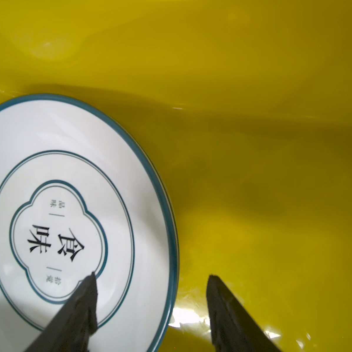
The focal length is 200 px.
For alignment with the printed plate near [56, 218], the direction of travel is left.
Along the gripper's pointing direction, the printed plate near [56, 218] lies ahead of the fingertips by 6 cm.
